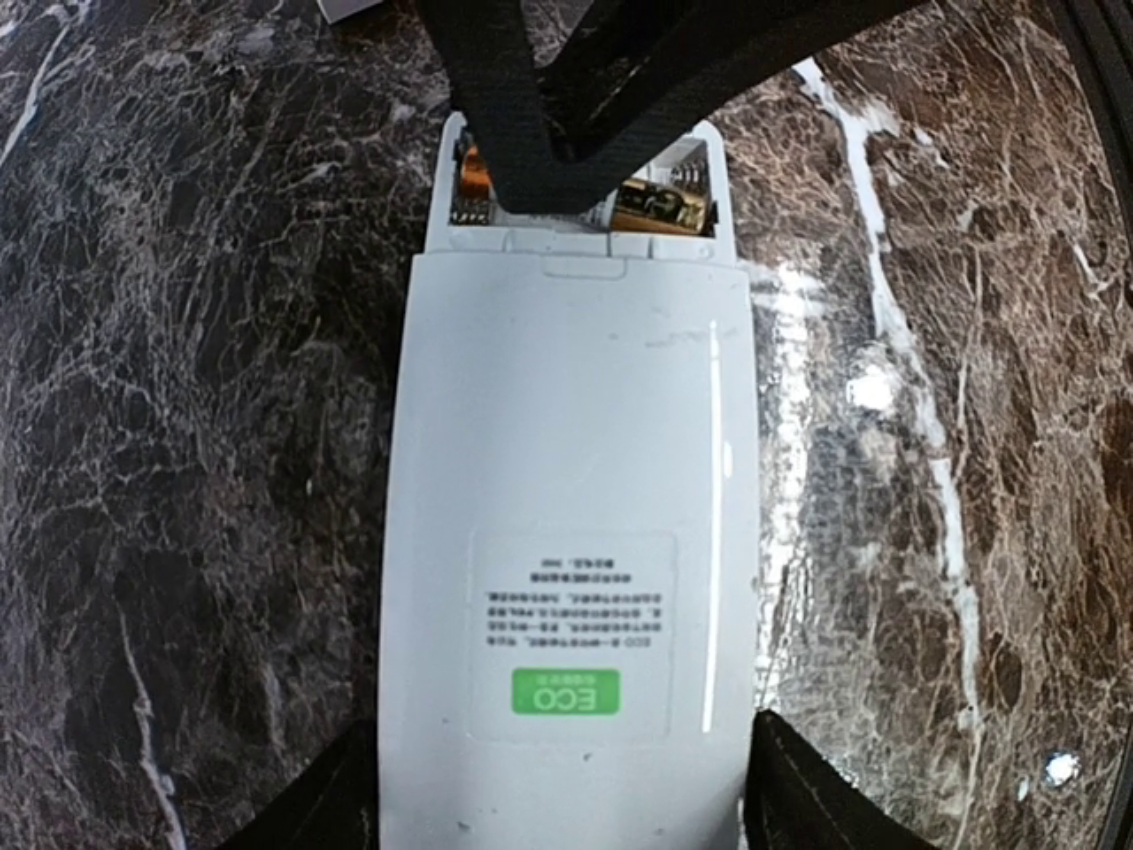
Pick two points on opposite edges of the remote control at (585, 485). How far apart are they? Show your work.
Real size ≈ 5.4 cm
Edge pixels: (389, 480), (758, 491)
Size in the image = √((758 - 389)² + (491 - 480)²) = 369 px
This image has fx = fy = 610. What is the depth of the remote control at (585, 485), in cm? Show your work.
Distance = focal length × real size / size in the image = 610 × 5.4 / 369 = 8.9 cm
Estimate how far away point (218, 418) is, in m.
0.105
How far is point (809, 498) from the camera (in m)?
0.103
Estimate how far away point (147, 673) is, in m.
0.097
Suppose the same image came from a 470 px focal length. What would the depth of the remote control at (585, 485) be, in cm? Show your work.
Distance = focal length × real size / size in the image = 470 × 5.4 / 369 = 6.9 cm
